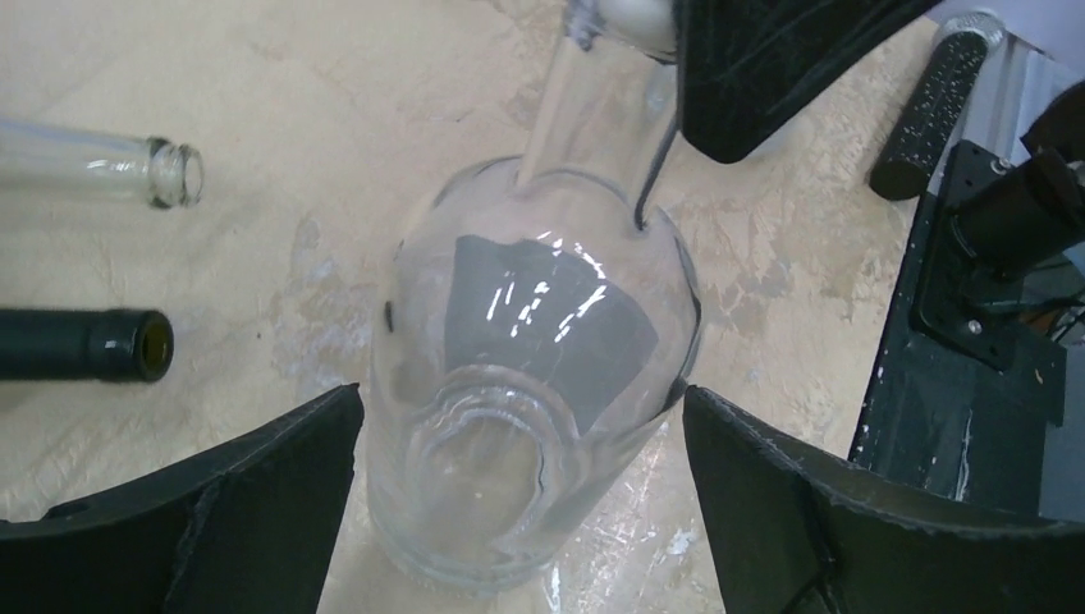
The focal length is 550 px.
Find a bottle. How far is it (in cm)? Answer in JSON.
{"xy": [65, 160], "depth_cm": 23.2}
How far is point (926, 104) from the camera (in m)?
0.430
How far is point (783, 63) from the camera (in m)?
0.077
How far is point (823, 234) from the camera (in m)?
0.388
